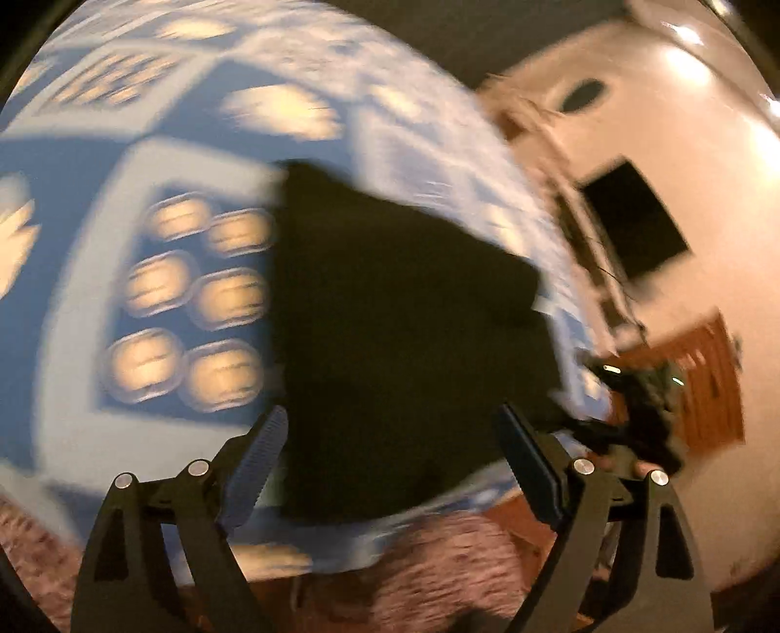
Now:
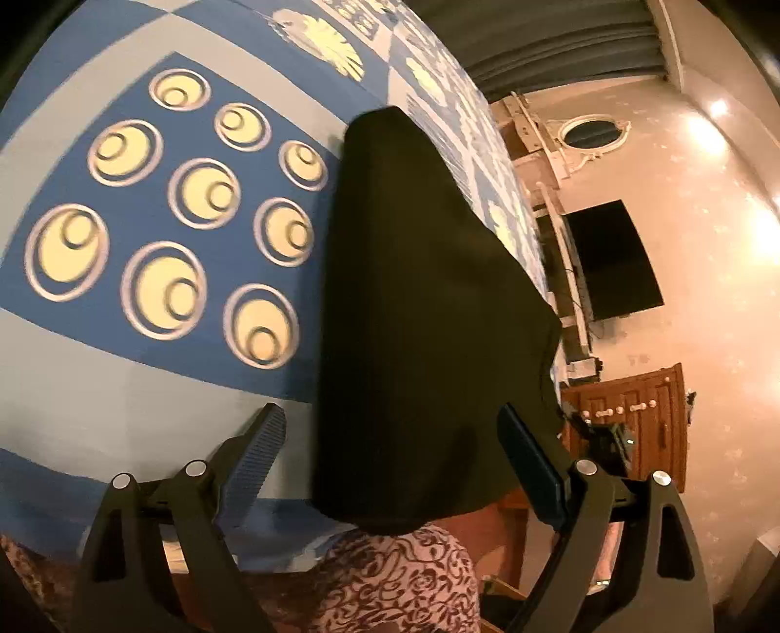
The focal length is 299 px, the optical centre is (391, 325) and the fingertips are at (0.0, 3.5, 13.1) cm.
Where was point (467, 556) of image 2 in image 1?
[505, 539]
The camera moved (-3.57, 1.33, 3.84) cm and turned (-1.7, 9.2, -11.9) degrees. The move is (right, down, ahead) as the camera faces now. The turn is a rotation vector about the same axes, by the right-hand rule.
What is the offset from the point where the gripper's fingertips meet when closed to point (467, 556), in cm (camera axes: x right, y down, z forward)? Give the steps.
In image 1: (505, 539)
Lens distortion: significant, but it mostly cancels in the depth
Corrected for the turn = (505, 539) rotated by (1.7, -9.2, 11.9) degrees = (409, 532)
Parallax in x = 409 - 467 = -58 px
Pixels from centre = 409 - 391 = 18 px
Depth = (focal length * move right - pixels from centre * move ahead) / parallax = (299 * (-3.57) - 18 * 3.84) / (-58) = (-1067.43 - 69.12) / (-58) = -1136.55 / (-58) = 19.6 cm
Right of the camera ≈ 6.7 cm
Down from the camera ≈ 20.2 cm
From the fingertips = (right, down, depth) - fingertips = (6.7, 20.2, 19.6) - (0.0, 3.5, 13.1) = (6.7, 16.7, 6.5) cm
Is that point where the fingertips would close? no
